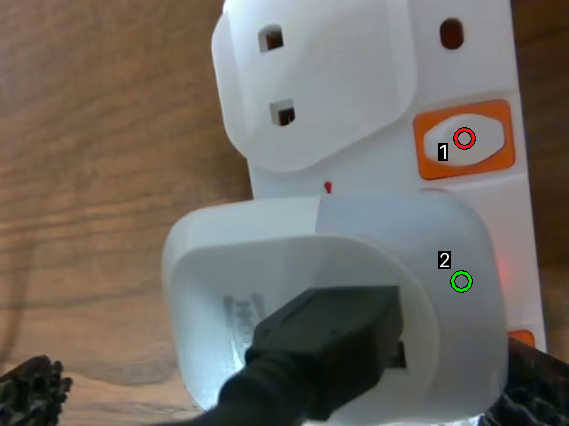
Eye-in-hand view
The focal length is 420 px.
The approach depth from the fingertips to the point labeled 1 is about 23 millimetres.
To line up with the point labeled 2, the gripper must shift right.
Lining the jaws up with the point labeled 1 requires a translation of 49 millimetres to the right and 51 millimetres up.
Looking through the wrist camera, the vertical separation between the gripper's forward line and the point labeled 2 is 35 millimetres up.
